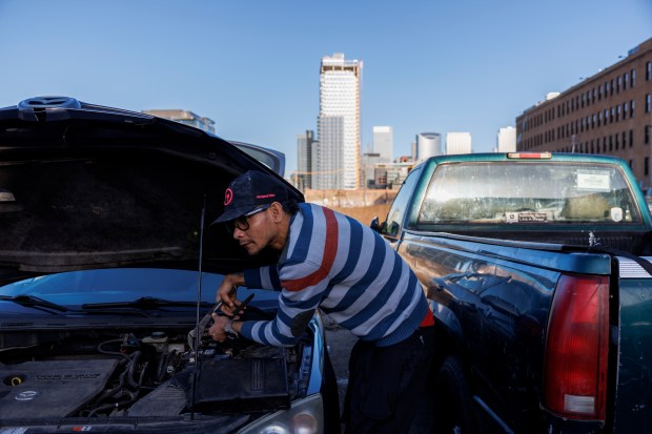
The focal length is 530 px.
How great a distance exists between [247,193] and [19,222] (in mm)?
1943

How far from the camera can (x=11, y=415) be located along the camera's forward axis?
2.29 metres

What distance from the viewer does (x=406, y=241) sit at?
432 centimetres

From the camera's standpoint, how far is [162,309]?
326cm

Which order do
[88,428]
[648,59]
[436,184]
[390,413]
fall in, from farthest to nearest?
[648,59] > [436,184] > [390,413] > [88,428]

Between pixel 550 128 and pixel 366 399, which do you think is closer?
pixel 366 399

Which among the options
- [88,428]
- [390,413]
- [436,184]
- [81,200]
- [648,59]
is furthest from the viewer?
[648,59]

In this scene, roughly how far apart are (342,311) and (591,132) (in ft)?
236

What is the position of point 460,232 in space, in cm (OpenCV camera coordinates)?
(112, 13, 440)

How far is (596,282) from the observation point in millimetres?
1799

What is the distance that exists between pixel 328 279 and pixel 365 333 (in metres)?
0.41

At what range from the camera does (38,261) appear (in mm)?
3488

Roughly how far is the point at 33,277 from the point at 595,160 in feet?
15.1

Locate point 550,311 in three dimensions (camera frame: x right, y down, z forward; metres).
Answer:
(0.80, 0.34, 1.88)

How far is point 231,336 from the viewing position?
2.75 metres

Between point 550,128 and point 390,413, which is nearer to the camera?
point 390,413

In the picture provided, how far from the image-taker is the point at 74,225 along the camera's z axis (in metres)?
3.40

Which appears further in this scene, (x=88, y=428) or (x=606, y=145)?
(x=606, y=145)

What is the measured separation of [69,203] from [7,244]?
0.56 metres

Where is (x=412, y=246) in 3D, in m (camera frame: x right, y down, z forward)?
(0.67, 0.23, 4.09)

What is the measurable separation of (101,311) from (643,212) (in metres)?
4.33

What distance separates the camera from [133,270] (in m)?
3.82

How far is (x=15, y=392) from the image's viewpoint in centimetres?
253
